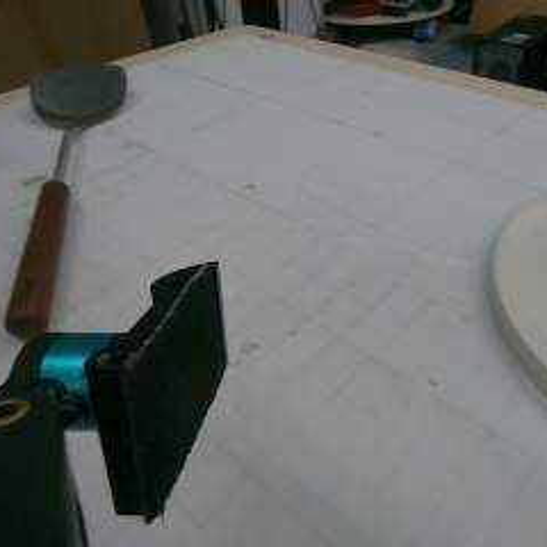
Is the breadth of the handle at (33, 292) smaller than 3.2 cm? Return JSON. Answer: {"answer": true}
